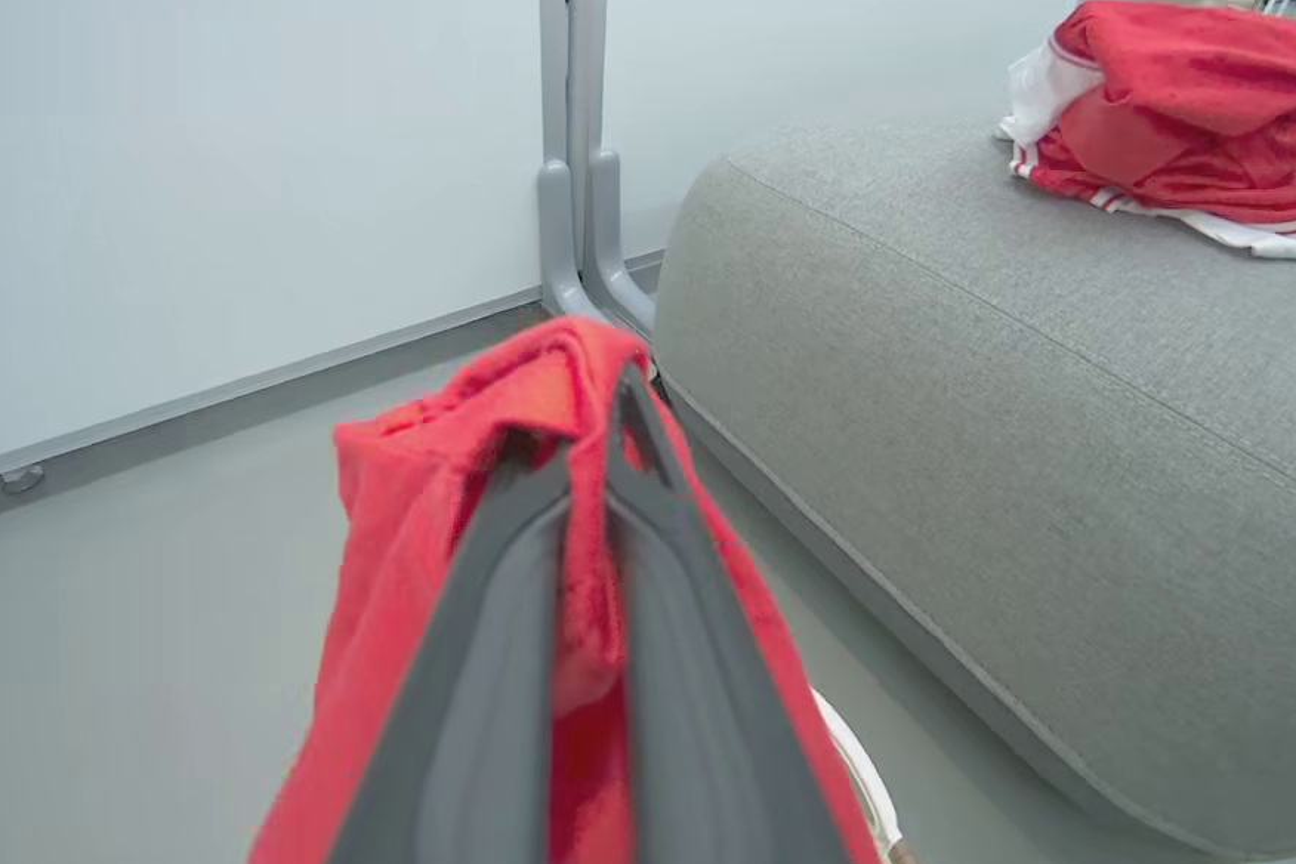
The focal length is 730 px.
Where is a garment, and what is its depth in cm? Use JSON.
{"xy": [1179, 102], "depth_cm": 37.0}
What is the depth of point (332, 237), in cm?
71.6
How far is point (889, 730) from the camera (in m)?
0.54
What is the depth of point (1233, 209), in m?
0.40
